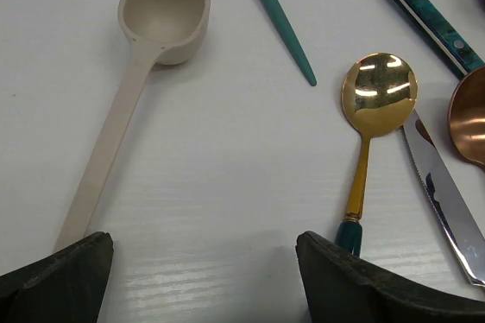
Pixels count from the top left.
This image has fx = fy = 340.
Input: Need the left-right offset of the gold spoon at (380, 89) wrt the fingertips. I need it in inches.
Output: 3.7 inches to the right
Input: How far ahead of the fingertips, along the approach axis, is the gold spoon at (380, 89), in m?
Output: About 0.078 metres
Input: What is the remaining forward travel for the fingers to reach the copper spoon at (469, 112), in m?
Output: About 0.060 metres
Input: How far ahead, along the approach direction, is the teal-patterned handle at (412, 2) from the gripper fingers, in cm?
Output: About 14.1 centimetres
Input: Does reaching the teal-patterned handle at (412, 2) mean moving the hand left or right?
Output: Right
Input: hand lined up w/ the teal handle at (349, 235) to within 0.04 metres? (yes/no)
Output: No
